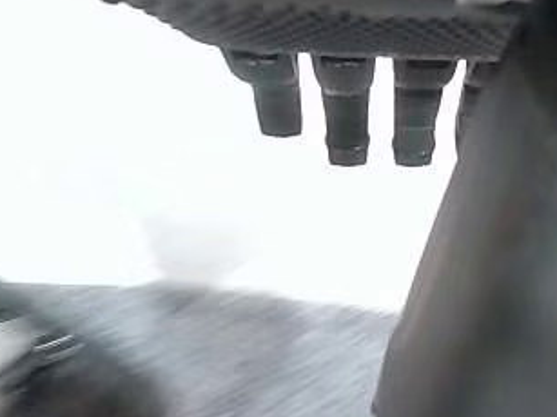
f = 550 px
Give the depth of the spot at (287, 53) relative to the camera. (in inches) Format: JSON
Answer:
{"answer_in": 3.4}
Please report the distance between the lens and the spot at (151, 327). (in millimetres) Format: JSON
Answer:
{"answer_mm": 489}
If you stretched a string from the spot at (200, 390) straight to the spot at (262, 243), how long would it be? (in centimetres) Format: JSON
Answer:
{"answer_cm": 13.4}
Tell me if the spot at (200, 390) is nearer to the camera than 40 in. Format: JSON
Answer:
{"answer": true}
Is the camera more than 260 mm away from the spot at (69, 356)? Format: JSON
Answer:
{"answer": true}
